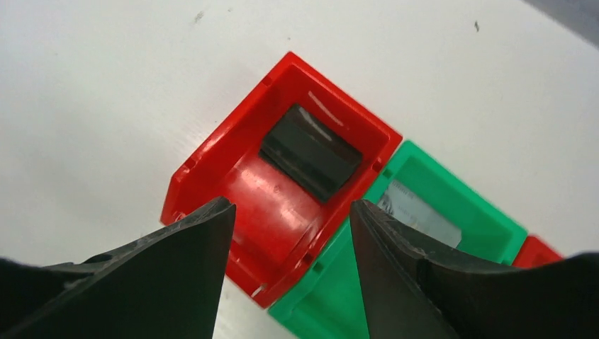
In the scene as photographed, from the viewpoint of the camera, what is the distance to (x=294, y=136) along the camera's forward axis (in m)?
0.298

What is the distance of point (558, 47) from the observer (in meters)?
0.366

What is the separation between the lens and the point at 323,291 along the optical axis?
0.289 m

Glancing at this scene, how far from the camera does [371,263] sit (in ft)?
0.371

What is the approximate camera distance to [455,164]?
0.327m

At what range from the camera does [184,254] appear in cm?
8.5

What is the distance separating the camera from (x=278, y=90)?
10.31 inches

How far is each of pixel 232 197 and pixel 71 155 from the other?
168 millimetres

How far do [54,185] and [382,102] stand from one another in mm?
345

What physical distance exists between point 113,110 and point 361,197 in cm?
26.7

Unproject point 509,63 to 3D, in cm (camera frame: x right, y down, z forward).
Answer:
(24.7, -12.5, 35.8)

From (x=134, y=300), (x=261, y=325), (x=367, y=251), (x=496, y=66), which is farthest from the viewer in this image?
(x=496, y=66)

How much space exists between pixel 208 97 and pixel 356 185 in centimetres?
18.8

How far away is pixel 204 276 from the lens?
10.4cm

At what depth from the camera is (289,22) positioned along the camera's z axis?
0.350m

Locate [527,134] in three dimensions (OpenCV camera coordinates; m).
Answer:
(0.254, -0.040, 0.340)

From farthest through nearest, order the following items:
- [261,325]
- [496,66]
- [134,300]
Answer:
[496,66] > [261,325] > [134,300]

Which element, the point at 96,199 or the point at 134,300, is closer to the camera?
the point at 134,300

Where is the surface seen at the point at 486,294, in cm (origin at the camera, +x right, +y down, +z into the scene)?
(2.9, 1.9, 4.8)

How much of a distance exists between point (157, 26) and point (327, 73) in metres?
0.197

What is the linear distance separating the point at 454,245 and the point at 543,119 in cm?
19.1

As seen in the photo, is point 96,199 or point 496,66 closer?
point 96,199

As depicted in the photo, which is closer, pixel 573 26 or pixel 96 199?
pixel 96 199
